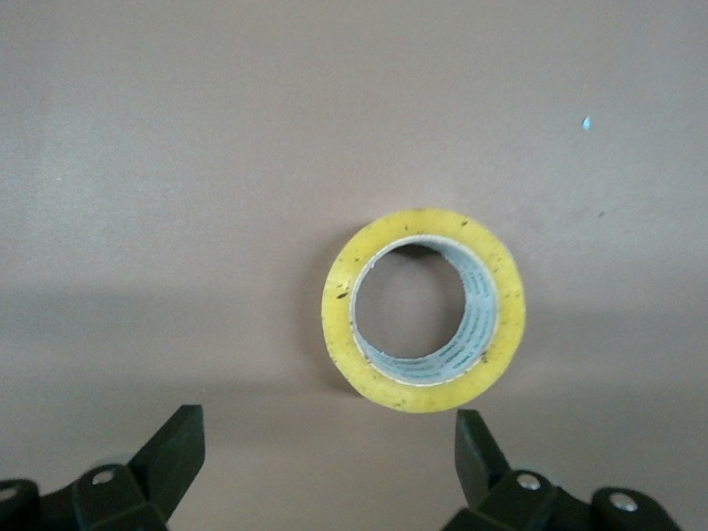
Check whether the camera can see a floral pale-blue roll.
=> No.
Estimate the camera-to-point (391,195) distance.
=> 27.1 centimetres.
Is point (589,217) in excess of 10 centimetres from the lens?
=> Yes.
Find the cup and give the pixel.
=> I can't see the cup here.
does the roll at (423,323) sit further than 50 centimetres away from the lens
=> No.
